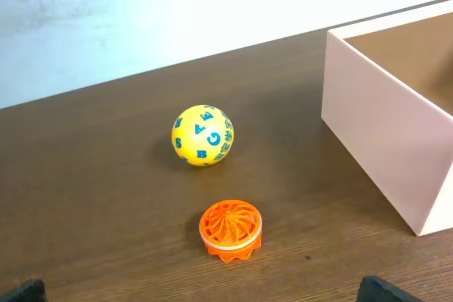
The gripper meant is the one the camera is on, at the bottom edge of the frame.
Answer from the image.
[request] Which way is the orange ridged disc from the gripper, left or right?
[reply] Right.
[request] Compute the depth of the yellow ball in camera coordinates. (in cm) Roughly is fine.
[reply] ~32cm.
[request] For this frame, decide whether the end effector is aligned with the yellow ball to within 4.8cm. Yes or no?
[reply] Yes.
[request] How far forward, along the gripper's axis, is the orange ridged disc from the tips of the jaws, in cm? Roughly is fine.
[reply] ~15cm.
